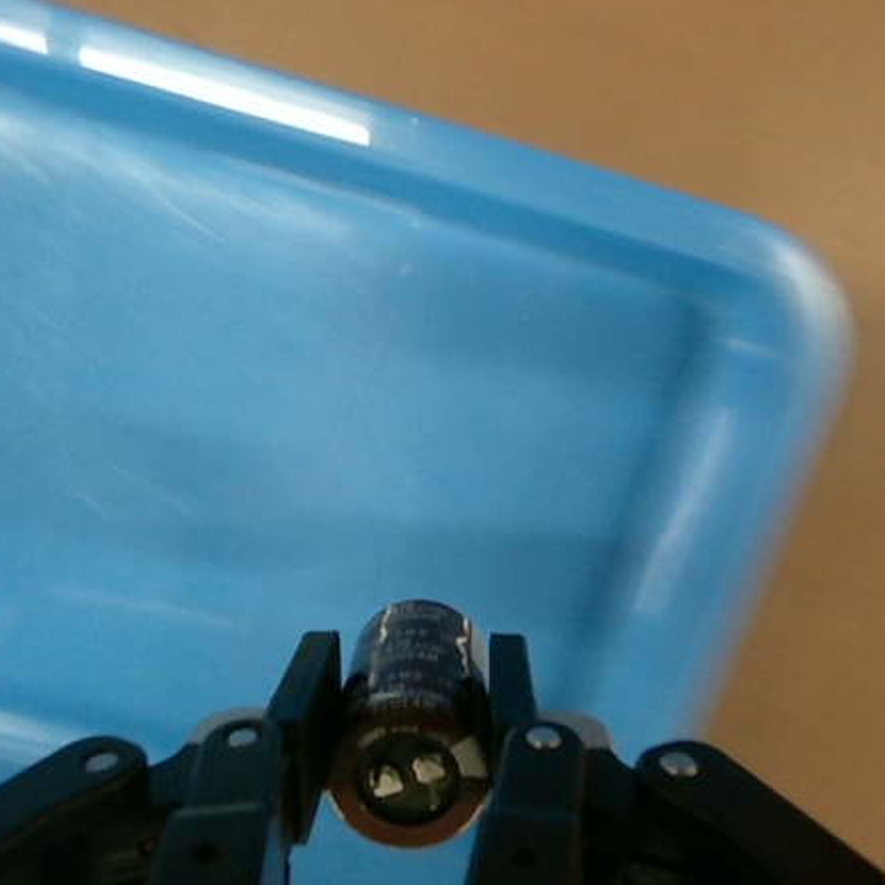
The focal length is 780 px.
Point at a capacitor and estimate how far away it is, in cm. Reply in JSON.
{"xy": [406, 774], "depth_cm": 13.3}
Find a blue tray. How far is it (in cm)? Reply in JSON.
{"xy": [216, 356], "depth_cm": 23.7}
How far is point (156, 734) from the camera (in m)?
0.269
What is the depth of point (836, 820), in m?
0.281
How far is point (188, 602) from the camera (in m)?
0.257
